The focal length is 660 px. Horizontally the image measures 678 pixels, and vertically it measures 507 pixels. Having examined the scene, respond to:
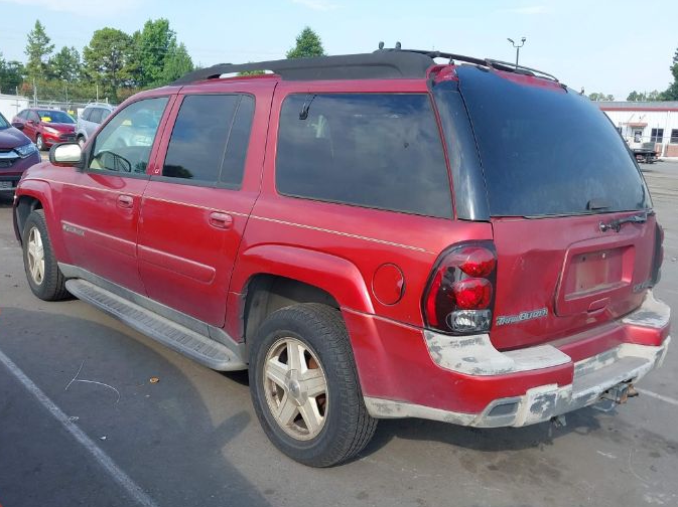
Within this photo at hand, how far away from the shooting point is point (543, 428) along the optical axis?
13.4ft

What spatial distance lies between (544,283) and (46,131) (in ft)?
80.5

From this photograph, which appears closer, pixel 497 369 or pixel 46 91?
pixel 497 369

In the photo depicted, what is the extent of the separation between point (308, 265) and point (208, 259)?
91cm

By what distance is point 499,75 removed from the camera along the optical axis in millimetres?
3303

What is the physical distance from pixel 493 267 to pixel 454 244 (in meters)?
0.19

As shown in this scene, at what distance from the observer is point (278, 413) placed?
3581mm

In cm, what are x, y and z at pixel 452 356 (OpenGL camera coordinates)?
(48, -44, -279)

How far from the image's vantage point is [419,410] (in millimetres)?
2953

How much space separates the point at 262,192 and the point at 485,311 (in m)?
1.46

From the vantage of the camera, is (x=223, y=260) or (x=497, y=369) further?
(x=223, y=260)

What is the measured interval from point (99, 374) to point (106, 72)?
271ft

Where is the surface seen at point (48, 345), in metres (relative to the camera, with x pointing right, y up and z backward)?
(-2.18, -0.69, -4.94)

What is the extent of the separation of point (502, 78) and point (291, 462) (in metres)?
2.25

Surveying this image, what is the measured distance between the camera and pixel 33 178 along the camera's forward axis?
588 cm

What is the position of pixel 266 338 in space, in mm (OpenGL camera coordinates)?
(-392, -460, -3570)

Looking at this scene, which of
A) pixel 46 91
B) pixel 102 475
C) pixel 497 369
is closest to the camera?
pixel 497 369

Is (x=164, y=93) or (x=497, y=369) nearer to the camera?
(x=497, y=369)

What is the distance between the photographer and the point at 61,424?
376cm

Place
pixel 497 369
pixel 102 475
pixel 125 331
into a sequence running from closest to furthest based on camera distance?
pixel 497 369 → pixel 102 475 → pixel 125 331

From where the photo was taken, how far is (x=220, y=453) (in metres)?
3.54

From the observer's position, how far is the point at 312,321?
3280 mm

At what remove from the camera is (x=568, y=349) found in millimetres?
3196
